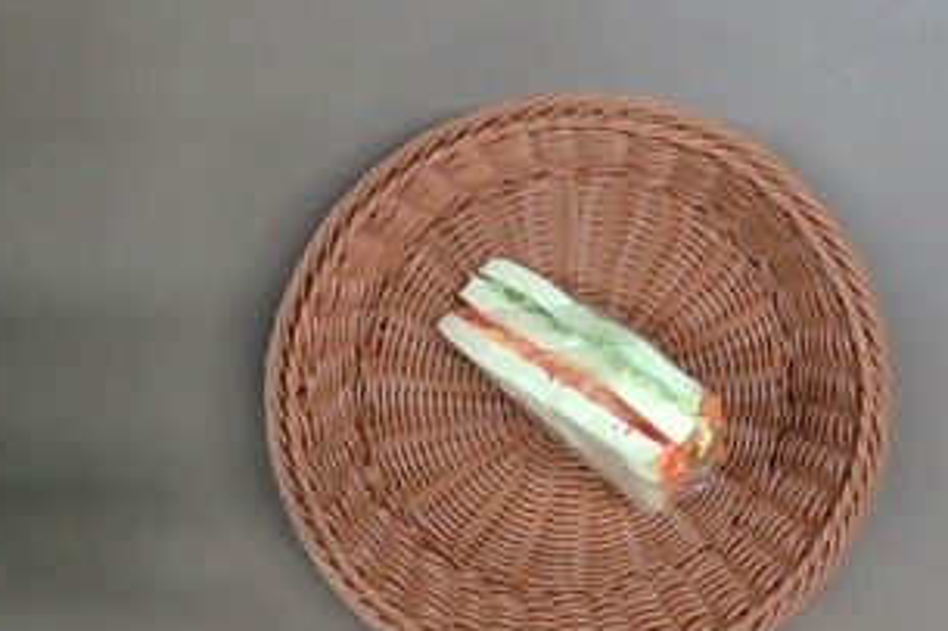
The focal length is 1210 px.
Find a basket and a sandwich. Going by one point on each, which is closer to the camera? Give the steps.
Basket: pixel (414, 505), depth ≈ 61.9 cm
Sandwich: pixel (579, 383), depth ≈ 52.9 cm
Depths: 52.9 < 61.9
Answer: sandwich
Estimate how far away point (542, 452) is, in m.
0.62
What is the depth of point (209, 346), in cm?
61.4
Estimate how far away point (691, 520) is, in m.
0.62
